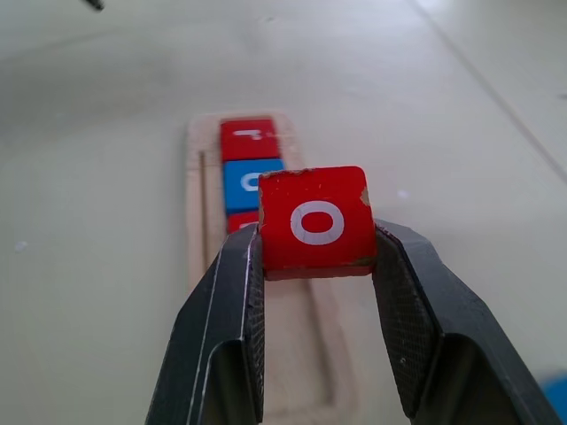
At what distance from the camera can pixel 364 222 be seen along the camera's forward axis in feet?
0.310

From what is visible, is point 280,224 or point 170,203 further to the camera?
point 170,203

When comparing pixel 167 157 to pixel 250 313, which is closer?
pixel 250 313

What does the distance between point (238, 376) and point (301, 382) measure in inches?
3.06

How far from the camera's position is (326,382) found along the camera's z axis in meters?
0.130

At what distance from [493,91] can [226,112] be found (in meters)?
0.186

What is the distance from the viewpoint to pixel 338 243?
9.3 cm

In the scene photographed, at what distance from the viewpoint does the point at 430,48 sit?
273mm

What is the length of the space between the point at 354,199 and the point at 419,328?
0.044 metres

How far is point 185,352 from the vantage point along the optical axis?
0.057 metres

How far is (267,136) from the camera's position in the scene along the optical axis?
0.661 ft

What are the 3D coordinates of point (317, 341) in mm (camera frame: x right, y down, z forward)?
(15, 52, 139)

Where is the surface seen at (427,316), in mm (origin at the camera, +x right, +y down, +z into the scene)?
(26, 18, 61)

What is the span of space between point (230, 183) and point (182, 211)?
0.092 ft

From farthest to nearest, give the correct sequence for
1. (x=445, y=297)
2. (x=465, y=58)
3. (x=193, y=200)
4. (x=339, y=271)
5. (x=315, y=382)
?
(x=465, y=58) → (x=193, y=200) → (x=315, y=382) → (x=339, y=271) → (x=445, y=297)

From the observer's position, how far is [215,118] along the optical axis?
21.3cm

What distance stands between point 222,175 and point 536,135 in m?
0.198

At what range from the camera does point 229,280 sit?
0.228 feet

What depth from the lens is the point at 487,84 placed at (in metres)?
0.247

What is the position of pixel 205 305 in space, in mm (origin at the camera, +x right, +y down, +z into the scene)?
(-14, 17, 65)

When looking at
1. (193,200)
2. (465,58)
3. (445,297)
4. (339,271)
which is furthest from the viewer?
(465,58)
